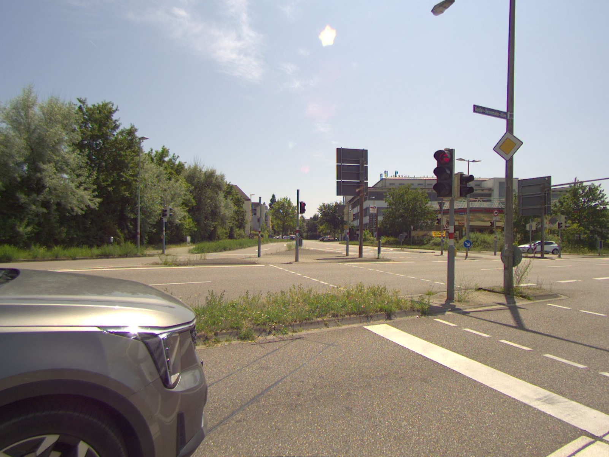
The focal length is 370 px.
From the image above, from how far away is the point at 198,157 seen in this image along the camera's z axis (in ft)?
145

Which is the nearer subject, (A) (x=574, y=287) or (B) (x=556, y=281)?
(A) (x=574, y=287)

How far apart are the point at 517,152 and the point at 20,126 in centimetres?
2405

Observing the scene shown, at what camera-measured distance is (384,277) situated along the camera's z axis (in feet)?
40.7

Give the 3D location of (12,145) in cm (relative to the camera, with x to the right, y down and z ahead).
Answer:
(-1514, -414, 1884)

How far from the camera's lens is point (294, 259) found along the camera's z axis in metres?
18.4

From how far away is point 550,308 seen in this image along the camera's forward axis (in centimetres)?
817

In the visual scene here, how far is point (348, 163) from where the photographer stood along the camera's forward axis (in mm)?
24340

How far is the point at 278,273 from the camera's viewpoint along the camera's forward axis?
12622mm

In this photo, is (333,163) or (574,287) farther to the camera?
(333,163)

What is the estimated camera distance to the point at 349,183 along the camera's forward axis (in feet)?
79.8

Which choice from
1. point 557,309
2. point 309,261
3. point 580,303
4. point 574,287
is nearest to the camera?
point 557,309

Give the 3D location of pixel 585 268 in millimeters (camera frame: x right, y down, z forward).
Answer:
(13487, 1859, 18583)

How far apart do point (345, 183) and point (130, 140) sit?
51.2 feet

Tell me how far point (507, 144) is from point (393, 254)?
580 inches

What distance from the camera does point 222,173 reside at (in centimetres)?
4402

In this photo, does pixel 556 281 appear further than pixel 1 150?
No

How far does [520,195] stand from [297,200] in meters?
24.7

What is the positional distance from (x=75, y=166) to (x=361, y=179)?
18.1 meters

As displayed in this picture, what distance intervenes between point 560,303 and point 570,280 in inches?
226

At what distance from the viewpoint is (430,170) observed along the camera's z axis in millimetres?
9230

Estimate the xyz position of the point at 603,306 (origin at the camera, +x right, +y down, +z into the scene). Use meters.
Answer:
(6.62, 1.66, 8.60)

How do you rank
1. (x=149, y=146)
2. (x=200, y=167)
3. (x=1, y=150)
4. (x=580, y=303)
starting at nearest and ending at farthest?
(x=580, y=303) < (x=1, y=150) < (x=149, y=146) < (x=200, y=167)
